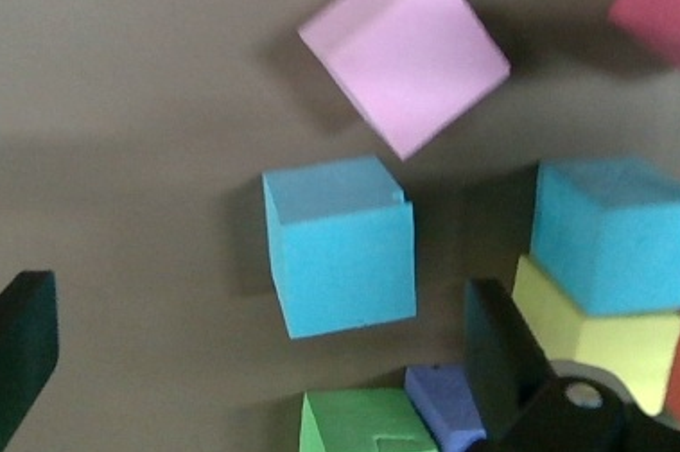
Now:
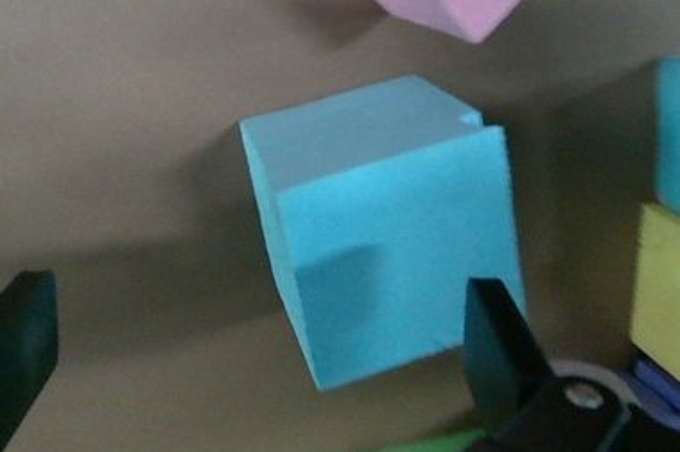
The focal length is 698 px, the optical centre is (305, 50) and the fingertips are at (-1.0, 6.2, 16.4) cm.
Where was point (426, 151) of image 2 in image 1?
[368, 212]
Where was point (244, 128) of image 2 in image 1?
[265, 178]
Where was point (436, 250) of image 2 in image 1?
[369, 269]
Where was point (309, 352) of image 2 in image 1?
[288, 315]
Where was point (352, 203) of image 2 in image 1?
[322, 237]
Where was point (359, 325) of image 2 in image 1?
[319, 306]
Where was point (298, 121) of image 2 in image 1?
[298, 179]
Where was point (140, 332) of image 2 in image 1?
[184, 293]
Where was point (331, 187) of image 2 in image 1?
[309, 226]
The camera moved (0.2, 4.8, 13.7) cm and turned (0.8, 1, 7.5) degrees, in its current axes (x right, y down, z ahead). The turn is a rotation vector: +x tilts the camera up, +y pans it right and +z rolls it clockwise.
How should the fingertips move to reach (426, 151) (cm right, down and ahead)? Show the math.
Same point in image 1: (368, 212)
Lens distortion: small
With the camera's turn undone = (368, 212) rotated by (-0.8, -1, -7.5) degrees = (377, 213)
Shift in y = 213 − 151 = 62 px
Pixels from centre = 213 − 50 = 163 px
Depth = (focal length × move down − pixels from centre × move ahead) / shift = (698 × 4.8 − 163 × 13.7) / 62 = (3350.4 − 2233.1) / 62 = 1117.3 / 62 = 18.0 cm
Right of the camera = (x − centre x) × depth / focal length = (426 − 305) × 18.0 / 698 = 3.1 cm
Down from the camera = (y − centre y) × depth / focal length = (151 − 50) × 18.0 / 698 = 2.6 cm
From the fingertips = (right, down, depth) − fingertips = (3.1, 2.6, 18.0) − (-1.0, 6.2, 16.4) = (4.1, -3.6, 1.6) cm
Between the fingers? no
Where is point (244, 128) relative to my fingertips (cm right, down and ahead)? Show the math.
Same point in image 1: (265, 178)
Lens distortion: small
With the camera's turn undone = (265, 178) rotated by (-0.8, -1, -7.5) degrees = (270, 193)
Shift in y = 193 − 128 = 65 px
Pixels from centre = 193 − 50 = 143 px
Depth = (focal length × move down − pixels from centre × move ahead) / shift = (698 × 4.8 − 143 × 13.7) / 65 = (3350.4 − 1959.1) / 65 = 1391.3 / 65 = 21.4 cm
Right of the camera = (x − centre x) × depth / focal length = (244 − 305) × 21.4 / 698 = -1.9 cm
Down from the camera = (y − centre y) × depth / focal length = (128 − 50) × 21.4 / 698 = 2.4 cm
From the fingertips = (right, down, depth) − fingertips = (-1.9, 2.4, 21.4) − (-1.0, 6.2, 16.4) = (-0.9, -3.8, 5.0) cm
Between the fingers? no
